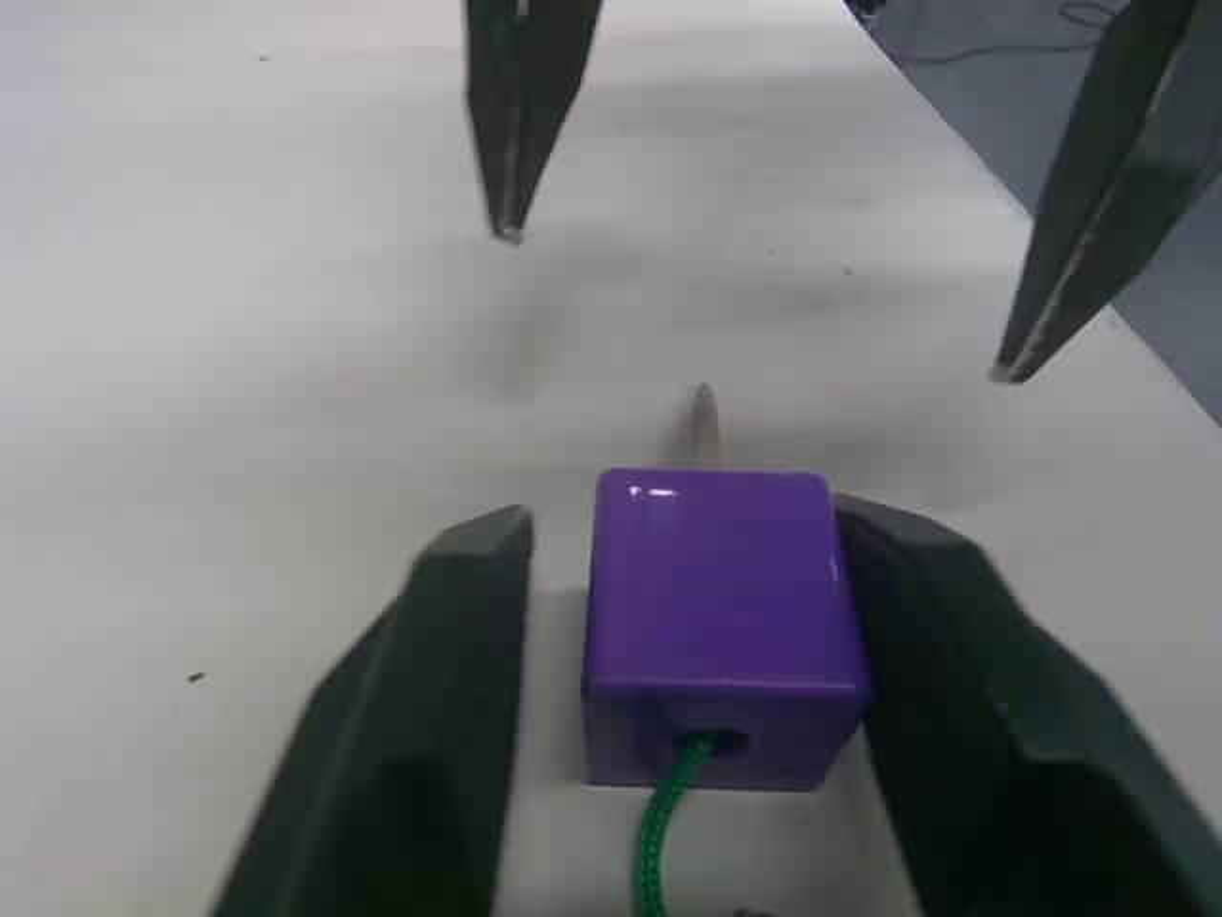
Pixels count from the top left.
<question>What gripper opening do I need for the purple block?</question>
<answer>about 2.8 centimetres</answer>
